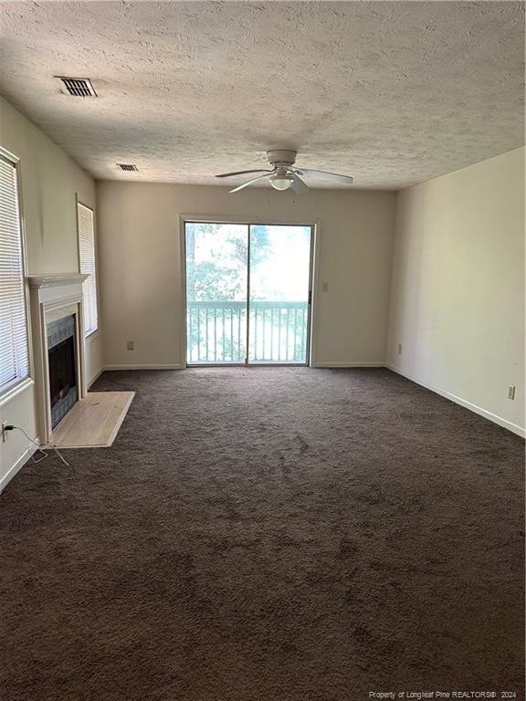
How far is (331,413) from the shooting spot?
14.1ft

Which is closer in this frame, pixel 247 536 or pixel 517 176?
pixel 247 536

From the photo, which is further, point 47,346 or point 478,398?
point 478,398

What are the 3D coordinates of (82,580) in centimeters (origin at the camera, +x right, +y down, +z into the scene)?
(-79, 100, 197)

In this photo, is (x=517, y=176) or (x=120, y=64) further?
(x=517, y=176)

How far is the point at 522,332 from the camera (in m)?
3.75

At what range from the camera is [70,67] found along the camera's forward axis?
7.82ft

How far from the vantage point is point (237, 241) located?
20.0ft

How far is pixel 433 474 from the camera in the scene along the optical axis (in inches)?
121

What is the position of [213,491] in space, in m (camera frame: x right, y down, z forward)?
(-0.31, 0.87, 2.77)

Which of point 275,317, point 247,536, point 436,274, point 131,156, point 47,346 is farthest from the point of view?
point 275,317

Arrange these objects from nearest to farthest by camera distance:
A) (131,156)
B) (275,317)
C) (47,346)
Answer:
(47,346) < (131,156) < (275,317)

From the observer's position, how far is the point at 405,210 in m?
5.84

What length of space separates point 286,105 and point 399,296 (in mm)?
3682

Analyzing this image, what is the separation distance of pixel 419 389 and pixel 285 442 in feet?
7.78

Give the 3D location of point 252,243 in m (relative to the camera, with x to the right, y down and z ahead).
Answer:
(-0.14, -1.45, 6.11)

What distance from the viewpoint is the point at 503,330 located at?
399 cm

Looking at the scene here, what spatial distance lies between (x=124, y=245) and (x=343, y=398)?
11.1ft

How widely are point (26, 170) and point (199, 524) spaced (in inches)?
108

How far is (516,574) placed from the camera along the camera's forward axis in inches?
80.6

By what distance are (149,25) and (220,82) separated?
0.66 metres

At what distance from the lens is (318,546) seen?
2.24m

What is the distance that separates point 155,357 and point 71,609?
4.42m
